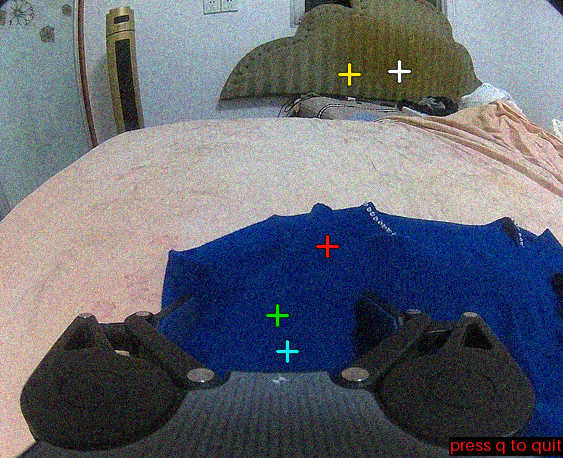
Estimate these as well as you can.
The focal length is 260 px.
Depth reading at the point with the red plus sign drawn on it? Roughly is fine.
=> 17 centimetres
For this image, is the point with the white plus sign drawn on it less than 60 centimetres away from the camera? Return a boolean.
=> false
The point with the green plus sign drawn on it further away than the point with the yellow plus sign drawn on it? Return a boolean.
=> false
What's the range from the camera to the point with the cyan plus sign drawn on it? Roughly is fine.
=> 12 centimetres
